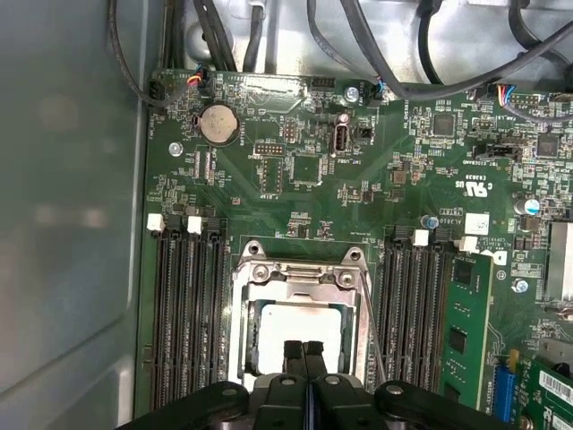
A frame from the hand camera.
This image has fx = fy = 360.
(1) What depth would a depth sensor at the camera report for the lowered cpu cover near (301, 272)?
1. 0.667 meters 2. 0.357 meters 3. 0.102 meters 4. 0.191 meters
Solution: 4
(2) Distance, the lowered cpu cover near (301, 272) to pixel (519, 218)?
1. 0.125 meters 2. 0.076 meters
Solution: 1
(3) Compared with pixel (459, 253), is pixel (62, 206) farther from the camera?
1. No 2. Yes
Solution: 1
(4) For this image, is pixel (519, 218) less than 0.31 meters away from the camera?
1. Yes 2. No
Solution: 1
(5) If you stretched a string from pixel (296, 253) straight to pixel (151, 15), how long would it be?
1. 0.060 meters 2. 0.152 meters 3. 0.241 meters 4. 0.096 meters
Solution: 2
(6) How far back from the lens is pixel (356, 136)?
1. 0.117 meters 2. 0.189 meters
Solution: 2
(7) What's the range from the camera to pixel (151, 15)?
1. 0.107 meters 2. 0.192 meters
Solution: 2
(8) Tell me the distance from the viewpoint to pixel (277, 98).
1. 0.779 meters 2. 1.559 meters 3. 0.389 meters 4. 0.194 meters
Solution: 4
